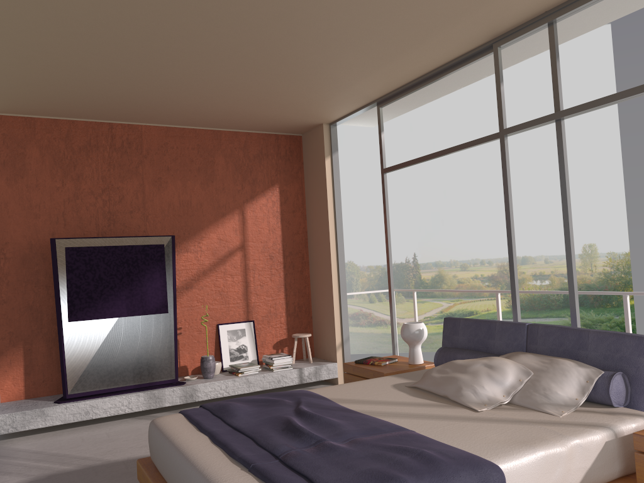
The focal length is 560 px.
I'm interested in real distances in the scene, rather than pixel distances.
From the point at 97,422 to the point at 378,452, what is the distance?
4125 millimetres

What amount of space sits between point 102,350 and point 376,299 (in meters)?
18.5

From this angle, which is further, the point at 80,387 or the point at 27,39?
the point at 80,387

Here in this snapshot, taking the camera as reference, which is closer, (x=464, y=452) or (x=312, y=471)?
(x=312, y=471)

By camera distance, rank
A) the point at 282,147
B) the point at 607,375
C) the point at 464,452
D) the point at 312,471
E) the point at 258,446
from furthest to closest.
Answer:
the point at 282,147 > the point at 607,375 > the point at 258,446 > the point at 464,452 > the point at 312,471

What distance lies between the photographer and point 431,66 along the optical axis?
198 inches

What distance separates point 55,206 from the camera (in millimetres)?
5826

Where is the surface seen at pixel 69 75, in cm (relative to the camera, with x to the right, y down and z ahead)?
(-214, -140, 472)

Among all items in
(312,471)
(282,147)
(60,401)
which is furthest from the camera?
(282,147)

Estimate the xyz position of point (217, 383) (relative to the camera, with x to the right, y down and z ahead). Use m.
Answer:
(-1.11, 1.51, 5.93)

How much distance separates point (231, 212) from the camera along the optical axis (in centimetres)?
675

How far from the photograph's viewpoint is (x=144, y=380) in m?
5.67

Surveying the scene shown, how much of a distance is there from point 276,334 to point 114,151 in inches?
112

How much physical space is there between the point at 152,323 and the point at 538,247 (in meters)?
19.5

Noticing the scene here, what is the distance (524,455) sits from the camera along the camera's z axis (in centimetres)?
241

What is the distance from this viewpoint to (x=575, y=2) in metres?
3.82

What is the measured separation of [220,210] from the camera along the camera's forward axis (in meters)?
6.68

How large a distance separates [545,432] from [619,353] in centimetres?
83

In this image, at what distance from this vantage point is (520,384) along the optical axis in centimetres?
322

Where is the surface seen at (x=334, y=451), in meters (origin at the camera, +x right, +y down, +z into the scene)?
(0.06, 0.92, 2.45)

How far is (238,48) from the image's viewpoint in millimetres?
4361

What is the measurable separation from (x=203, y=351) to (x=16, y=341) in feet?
6.30

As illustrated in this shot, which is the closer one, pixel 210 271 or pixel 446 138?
pixel 210 271
